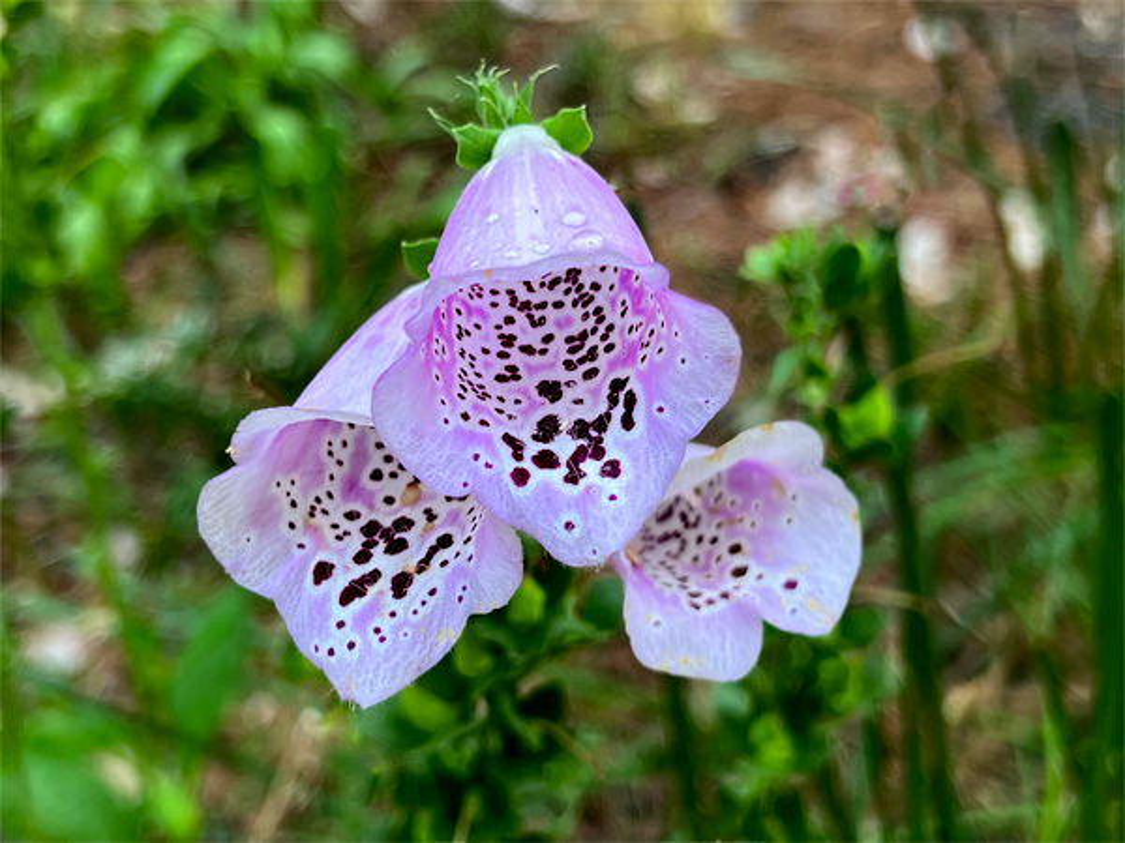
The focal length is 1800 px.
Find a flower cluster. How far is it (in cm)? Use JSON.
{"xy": [531, 450], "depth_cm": 16.4}
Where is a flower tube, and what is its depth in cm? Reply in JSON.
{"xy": [552, 358], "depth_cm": 17.2}
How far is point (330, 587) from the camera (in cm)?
16.8
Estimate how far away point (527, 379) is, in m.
0.171
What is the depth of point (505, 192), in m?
0.165
